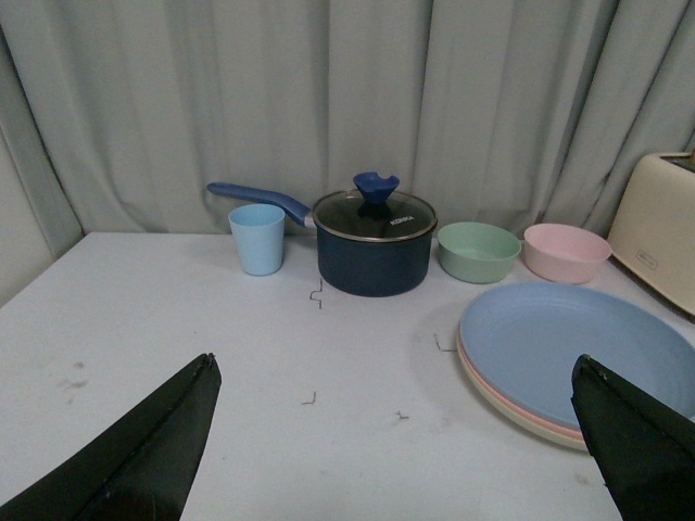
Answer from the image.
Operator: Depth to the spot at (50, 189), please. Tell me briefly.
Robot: Somewhere near 0.627 m.
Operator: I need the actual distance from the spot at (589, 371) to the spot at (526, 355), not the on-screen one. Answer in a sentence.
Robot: That's roughly 0.407 m.
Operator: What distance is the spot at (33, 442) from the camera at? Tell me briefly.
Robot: About 0.380 m.
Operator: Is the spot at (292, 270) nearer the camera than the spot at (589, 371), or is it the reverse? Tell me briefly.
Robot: The spot at (589, 371), I think.
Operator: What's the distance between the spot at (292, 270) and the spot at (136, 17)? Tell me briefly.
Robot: 0.368 m or so.
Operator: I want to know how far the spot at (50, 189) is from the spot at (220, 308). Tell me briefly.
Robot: Approximately 0.330 m.
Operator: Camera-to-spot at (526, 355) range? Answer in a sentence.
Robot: It's about 0.469 m away.
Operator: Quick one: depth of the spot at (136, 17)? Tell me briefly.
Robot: Roughly 0.514 m.
